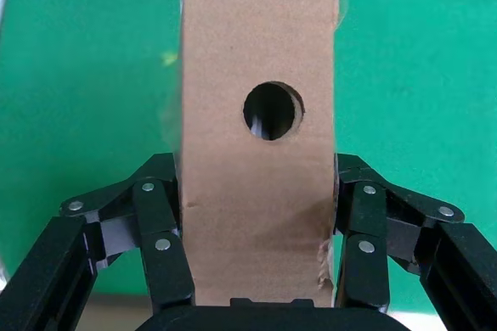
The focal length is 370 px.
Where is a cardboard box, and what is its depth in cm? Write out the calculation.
Position in the image: (252, 216)
Edges: (182, 112), (332, 115)
Apparent size = √((332 − 182)² + (115 − 112)²) = 150 px
Actual size ≈ 4.8 cm
Distance from the camera = focal length × actual size ÷ apparent size = 370 × 4.8 ÷ 150 = 11.8 cm
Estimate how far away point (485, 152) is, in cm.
45.8
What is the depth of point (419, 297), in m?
0.41
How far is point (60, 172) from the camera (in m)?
0.42
